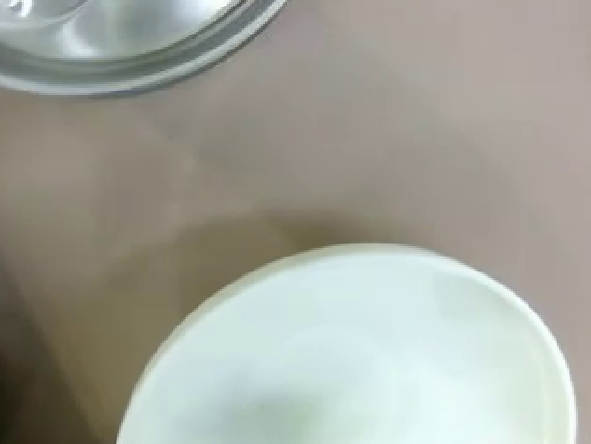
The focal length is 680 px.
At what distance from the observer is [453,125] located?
0.601ft

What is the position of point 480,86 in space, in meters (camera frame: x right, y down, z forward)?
(0.052, -0.038, 0.183)

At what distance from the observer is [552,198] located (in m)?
0.193

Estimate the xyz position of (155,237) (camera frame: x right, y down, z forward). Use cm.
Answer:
(-3.6, 0.4, 17.3)

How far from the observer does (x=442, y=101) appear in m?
0.181

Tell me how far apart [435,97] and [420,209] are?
3.1 centimetres

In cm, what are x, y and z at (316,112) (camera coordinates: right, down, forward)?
(0.6, -2.8, 17.5)

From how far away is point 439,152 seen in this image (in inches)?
7.23

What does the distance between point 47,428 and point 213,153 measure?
0.091 metres

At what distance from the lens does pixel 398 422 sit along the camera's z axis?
0.196 m

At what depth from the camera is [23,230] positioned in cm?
16.6

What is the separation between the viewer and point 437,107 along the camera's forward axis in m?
0.181

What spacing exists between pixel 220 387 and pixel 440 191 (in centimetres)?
8.2

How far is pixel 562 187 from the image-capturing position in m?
0.193

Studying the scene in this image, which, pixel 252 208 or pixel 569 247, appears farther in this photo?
pixel 569 247

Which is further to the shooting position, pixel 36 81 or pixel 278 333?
pixel 278 333

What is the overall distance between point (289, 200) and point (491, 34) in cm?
7.4

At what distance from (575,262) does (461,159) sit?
0.052m

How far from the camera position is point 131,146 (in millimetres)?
167

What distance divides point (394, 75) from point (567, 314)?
93mm

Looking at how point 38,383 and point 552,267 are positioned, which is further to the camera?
point 552,267
